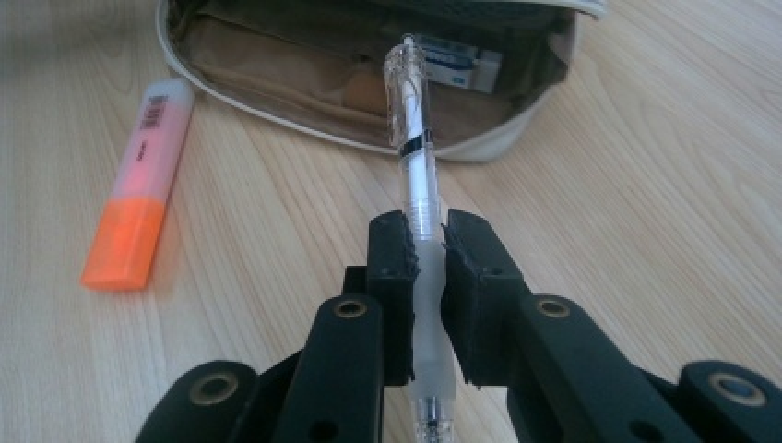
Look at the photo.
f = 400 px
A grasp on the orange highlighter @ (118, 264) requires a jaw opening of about 0.9 in.
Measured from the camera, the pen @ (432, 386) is 3.4 in away.
